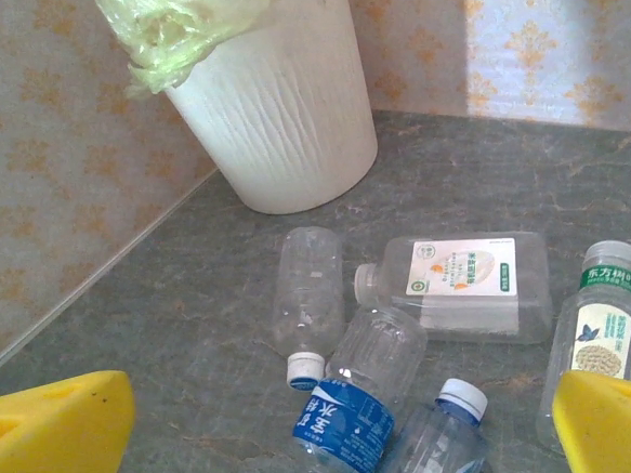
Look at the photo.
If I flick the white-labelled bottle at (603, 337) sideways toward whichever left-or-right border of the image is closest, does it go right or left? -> right
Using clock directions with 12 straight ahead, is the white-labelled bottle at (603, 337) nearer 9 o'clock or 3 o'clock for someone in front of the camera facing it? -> 9 o'clock
